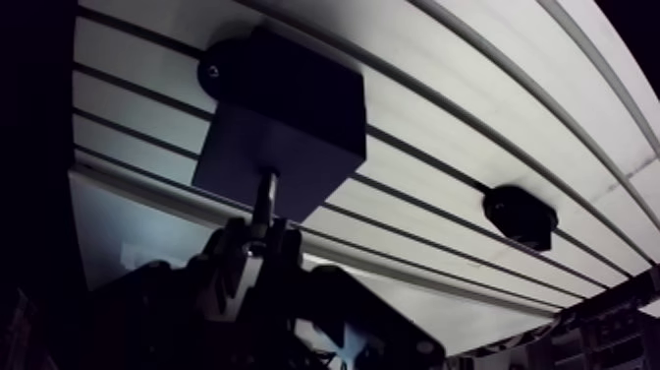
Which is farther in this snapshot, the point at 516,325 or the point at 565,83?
the point at 516,325

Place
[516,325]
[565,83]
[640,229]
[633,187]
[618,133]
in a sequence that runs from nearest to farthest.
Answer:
[565,83] < [618,133] < [633,187] < [640,229] < [516,325]

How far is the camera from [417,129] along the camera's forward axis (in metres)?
0.263

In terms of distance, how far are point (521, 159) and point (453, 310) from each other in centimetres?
33.8

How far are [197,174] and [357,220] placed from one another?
19.7 centimetres

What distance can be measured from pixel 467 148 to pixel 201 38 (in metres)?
0.205

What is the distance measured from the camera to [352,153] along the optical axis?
0.186 meters

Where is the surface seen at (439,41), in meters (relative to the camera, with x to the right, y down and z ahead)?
(0.067, -0.091, 0.203)

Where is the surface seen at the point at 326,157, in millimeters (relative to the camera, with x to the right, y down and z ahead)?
(0, -19, 189)

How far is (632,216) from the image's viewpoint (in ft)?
1.099

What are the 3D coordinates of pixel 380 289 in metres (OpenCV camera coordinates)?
(0.072, 0.124, 0.483)

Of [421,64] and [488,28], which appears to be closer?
[488,28]

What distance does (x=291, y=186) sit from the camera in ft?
0.687

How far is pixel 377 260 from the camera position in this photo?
43.6 cm

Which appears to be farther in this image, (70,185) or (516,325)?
(516,325)

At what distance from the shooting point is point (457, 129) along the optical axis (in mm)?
260

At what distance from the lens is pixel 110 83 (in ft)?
0.776

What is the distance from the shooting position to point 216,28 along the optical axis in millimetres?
203

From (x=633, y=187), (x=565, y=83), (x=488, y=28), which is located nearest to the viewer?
(x=488, y=28)

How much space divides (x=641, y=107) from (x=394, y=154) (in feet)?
0.708

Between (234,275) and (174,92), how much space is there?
0.157m

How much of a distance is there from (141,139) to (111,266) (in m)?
0.291

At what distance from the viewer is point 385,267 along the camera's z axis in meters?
0.447
